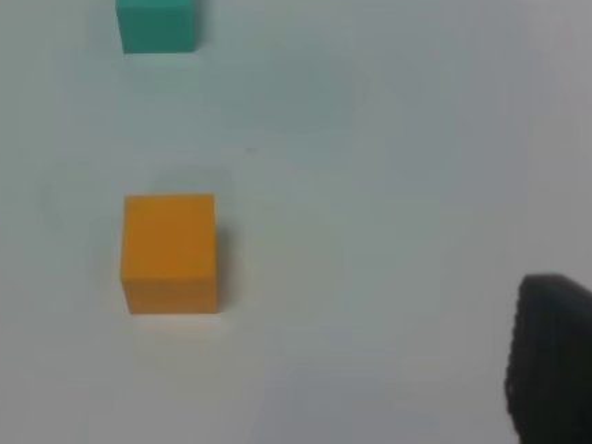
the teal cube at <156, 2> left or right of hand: left
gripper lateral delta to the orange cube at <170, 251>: left: 5 mm
